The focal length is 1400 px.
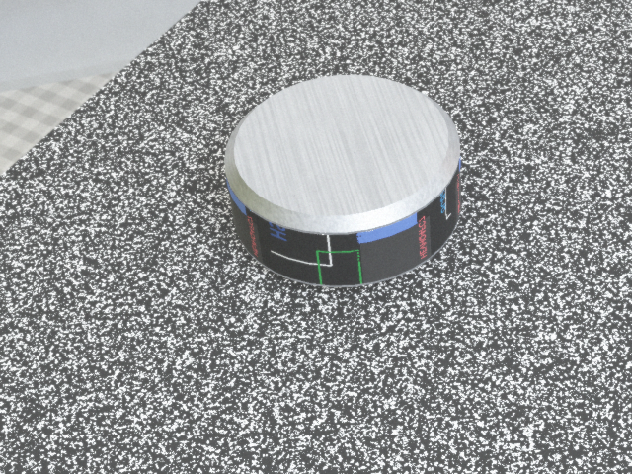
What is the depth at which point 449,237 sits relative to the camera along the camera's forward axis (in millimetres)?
504

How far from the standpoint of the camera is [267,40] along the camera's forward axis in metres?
0.605

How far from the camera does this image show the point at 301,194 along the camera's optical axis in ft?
1.580

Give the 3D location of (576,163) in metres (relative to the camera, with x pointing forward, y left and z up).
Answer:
(0.532, -0.099, 0.028)

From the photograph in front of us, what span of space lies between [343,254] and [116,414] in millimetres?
94

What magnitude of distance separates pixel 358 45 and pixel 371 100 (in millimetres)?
88

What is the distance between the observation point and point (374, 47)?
0.595 meters

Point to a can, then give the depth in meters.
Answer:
(345, 181), 0.484 meters

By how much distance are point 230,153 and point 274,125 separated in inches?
0.78

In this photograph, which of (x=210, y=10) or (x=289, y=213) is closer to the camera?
(x=289, y=213)

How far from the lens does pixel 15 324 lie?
0.498m

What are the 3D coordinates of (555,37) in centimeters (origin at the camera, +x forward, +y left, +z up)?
(58.9, -10.1, 8.4)

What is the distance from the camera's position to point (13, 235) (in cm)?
53.1

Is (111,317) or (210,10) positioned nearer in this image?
(111,317)

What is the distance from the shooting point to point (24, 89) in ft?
5.729

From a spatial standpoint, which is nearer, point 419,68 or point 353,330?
point 353,330

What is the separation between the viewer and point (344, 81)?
0.524 metres

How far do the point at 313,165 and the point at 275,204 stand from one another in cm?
2.3
